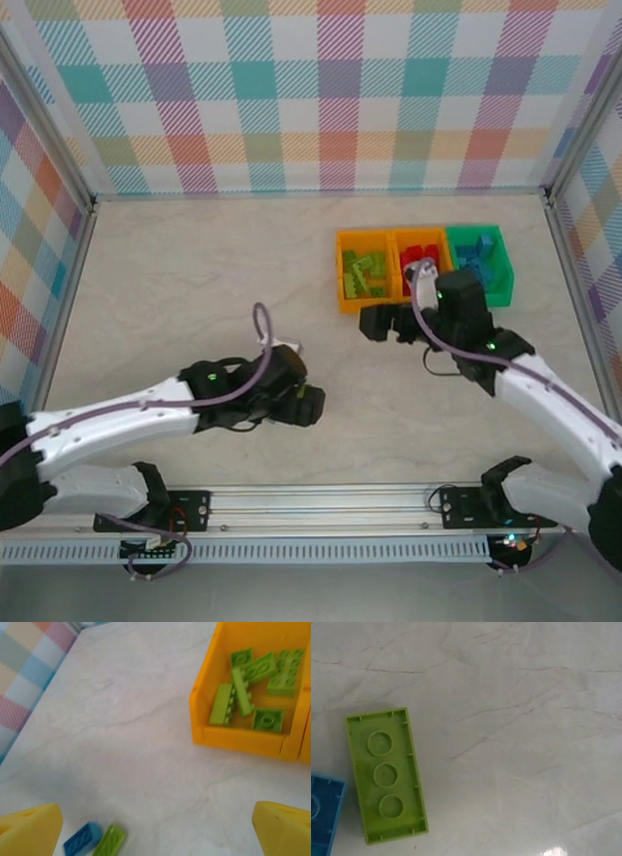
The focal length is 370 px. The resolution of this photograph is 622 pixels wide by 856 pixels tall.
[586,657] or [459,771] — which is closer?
[459,771]

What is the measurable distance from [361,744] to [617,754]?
153 millimetres

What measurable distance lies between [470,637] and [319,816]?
0.416 ft

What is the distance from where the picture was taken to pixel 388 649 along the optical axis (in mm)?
199

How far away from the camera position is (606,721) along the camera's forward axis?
238 mm

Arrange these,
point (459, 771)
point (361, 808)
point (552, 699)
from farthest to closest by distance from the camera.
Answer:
point (552, 699), point (459, 771), point (361, 808)

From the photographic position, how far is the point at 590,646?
24.0 cm

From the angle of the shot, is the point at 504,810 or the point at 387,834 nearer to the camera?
the point at 387,834

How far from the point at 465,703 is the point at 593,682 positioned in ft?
0.270

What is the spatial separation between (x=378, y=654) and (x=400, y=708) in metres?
0.036

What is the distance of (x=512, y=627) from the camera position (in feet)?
0.737

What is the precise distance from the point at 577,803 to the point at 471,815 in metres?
0.066

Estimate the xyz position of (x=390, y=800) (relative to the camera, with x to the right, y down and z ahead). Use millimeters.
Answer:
(-38, 31, 182)

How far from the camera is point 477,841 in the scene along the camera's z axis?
0.204 m

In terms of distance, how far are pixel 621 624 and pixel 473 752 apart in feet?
0.417

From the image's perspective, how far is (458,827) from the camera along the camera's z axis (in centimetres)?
20.1

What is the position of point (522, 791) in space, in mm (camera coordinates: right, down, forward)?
(31, 30, 216)

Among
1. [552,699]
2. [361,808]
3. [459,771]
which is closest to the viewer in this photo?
[361,808]

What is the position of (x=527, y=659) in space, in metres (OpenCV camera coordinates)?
(0.034, -0.046, 0.225)

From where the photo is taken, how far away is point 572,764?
0.228 meters

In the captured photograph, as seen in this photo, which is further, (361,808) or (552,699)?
(552,699)

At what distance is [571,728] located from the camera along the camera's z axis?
0.230 metres

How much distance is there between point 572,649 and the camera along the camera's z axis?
236 mm
